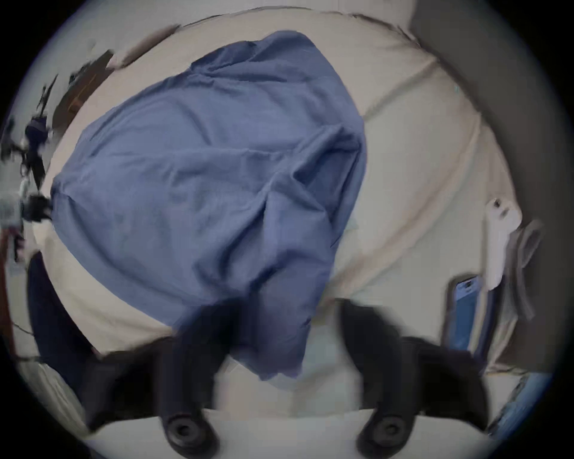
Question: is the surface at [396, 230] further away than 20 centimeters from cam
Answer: no

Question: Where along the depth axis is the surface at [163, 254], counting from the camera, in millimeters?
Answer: The depth is 169 millimeters.

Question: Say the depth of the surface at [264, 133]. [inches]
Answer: About 7.3 inches.

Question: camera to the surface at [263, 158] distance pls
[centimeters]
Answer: About 17.3 centimeters from the camera.

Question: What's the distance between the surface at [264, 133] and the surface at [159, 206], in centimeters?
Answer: Roughly 16.2 centimeters.

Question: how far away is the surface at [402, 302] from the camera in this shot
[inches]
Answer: Around 4.8 inches.

